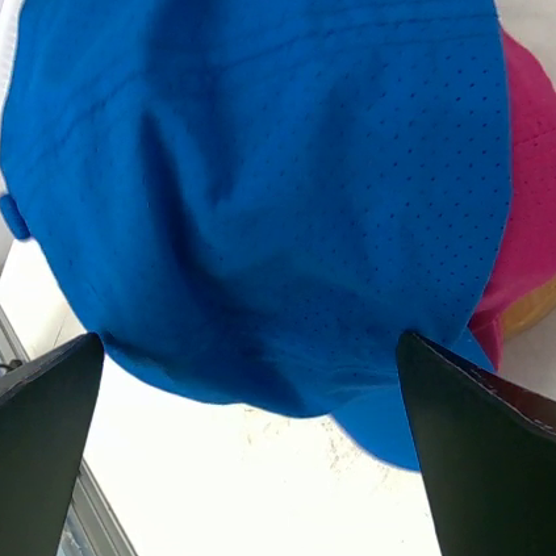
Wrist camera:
depth relative to the camera, the round tan wooden disc @ column 532, row 308 vs the blue hat @ column 255, row 159: farther or closer?
farther
Horizontal position check: is the blue hat @ column 255, row 159 right or left of the round tan wooden disc @ column 532, row 308 in the image?
left
quick one: in the image, would the blue hat @ column 255, row 159 go down or up to get to the round tan wooden disc @ column 532, row 308?
down
